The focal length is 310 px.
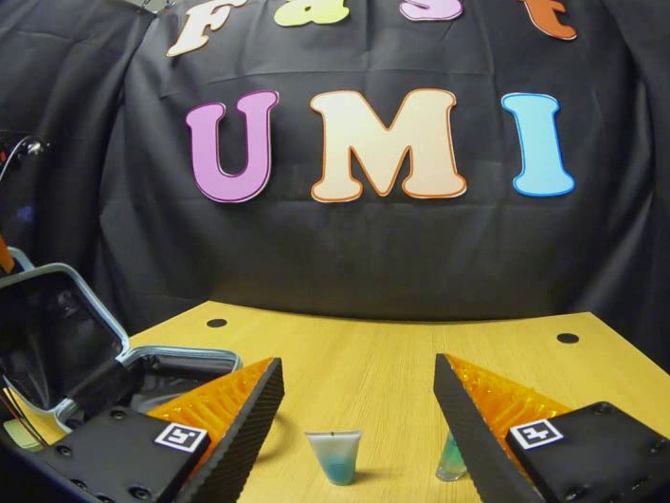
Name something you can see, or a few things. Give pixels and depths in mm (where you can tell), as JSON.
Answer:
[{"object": "small teal tube", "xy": [334, 455], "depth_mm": 235}, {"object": "blue-green bottle", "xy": [450, 459]}, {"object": "lid", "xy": [37, 333]}, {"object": "wooden table", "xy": [369, 353], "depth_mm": 609}]

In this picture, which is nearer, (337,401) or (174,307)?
(337,401)

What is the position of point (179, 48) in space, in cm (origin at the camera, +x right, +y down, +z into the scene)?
(-58.5, -79.5, 74.0)

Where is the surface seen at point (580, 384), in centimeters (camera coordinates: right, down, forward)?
(44.4, 29.9, 37.1)

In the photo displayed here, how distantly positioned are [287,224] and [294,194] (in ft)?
0.290

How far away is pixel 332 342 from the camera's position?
0.662m

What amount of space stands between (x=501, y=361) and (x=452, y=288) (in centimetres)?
24.6

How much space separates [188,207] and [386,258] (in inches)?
23.22

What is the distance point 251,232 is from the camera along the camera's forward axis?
0.784 metres

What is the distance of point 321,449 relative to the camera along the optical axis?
0.235 metres

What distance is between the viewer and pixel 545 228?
61.8cm

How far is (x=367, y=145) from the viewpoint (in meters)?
0.689

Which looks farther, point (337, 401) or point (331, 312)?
point (331, 312)

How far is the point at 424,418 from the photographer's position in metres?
0.400

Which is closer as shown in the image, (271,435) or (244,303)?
(271,435)

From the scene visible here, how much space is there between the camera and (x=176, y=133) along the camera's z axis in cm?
78.9

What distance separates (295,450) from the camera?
34.4 cm

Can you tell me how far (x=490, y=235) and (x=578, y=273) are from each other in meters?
0.307
